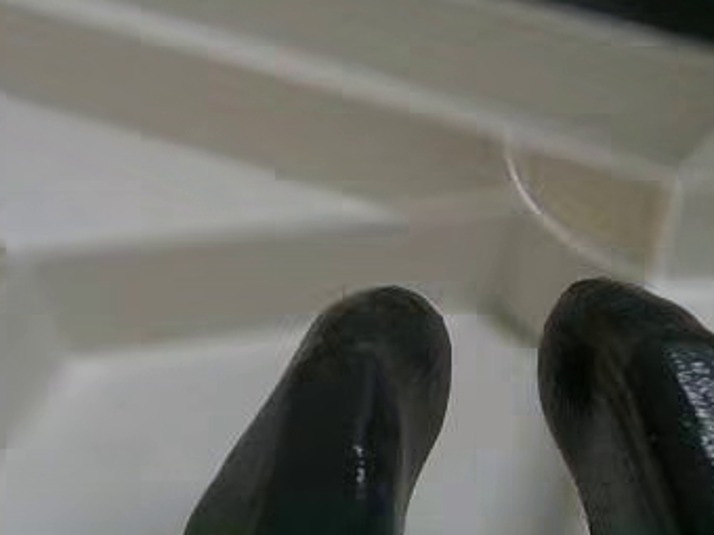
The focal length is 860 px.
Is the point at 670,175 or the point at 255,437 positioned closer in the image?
the point at 255,437

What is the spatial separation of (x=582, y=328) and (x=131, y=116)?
156 mm

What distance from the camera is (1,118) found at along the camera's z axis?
0.21m

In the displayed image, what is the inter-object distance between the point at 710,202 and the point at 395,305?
111 millimetres

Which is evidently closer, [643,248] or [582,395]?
[582,395]

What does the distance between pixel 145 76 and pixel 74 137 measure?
2.2cm

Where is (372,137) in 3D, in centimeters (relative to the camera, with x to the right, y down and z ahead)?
(0.4, -2.9, 19.3)

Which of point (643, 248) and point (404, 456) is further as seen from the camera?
point (643, 248)

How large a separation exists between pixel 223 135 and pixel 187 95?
1.3 centimetres

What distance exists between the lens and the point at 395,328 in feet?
0.27

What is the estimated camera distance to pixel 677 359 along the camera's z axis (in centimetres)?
6.9

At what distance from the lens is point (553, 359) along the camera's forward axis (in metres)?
0.09

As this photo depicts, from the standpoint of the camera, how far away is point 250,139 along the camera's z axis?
0.672ft

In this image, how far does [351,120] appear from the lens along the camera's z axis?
7.64 inches

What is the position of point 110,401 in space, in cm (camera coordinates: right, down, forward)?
(-4.4, 2.4, 15.7)

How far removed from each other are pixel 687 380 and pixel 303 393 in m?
0.03

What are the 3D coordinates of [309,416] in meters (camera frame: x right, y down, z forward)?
(-0.004, 0.012, 0.069)

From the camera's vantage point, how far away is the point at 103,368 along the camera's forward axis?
0.534ft

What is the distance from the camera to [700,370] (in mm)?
68

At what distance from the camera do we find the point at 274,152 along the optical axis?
0.668 ft
